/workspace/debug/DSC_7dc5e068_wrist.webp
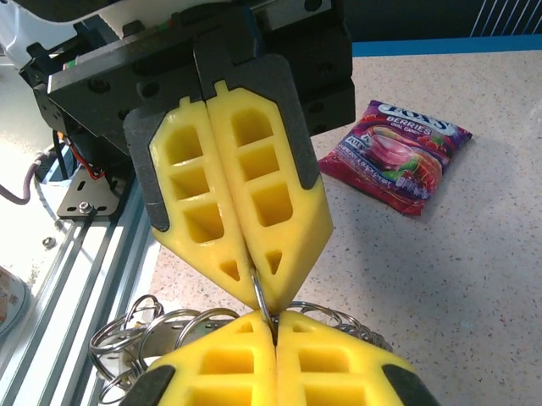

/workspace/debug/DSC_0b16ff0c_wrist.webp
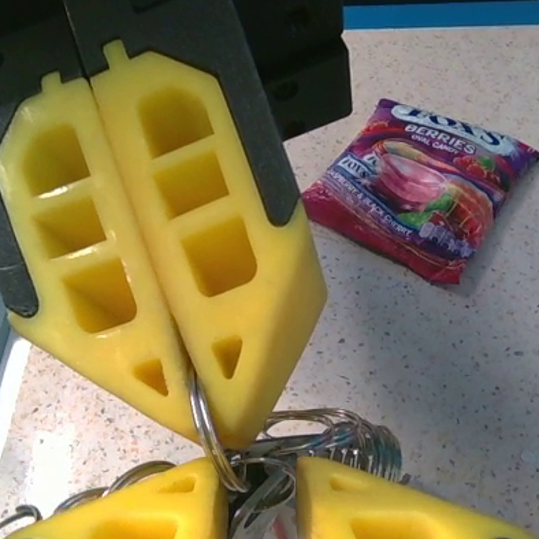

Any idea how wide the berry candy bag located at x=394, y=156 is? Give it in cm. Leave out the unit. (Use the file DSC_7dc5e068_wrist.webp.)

11.6

